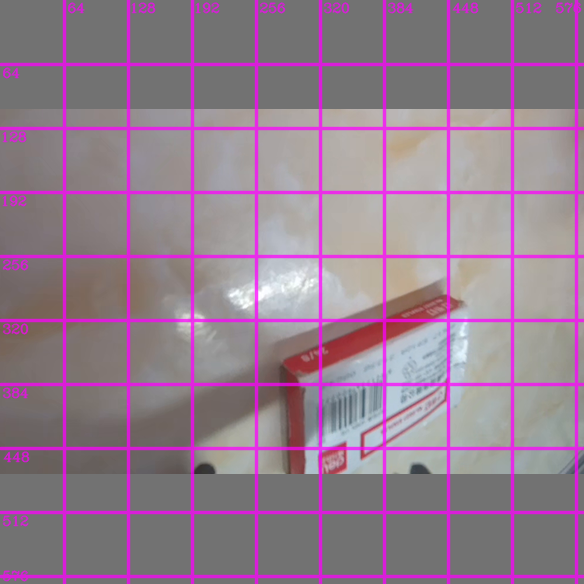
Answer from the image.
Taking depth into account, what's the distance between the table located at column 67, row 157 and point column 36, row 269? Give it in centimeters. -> It's about 2.0 cm.
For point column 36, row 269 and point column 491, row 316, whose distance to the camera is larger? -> Point column 491, row 316.
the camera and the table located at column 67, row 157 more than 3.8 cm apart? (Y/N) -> Y
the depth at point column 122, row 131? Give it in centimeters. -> I'd estimate 7.2 cm.
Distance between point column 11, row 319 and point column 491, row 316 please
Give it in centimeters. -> I get 16.1 cm.
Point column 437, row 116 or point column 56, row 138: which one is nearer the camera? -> Looks like point column 56, row 138.
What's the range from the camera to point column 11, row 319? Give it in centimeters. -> 7.4 cm.
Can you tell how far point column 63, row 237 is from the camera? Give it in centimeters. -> The camera is 7.3 cm from point column 63, row 237.
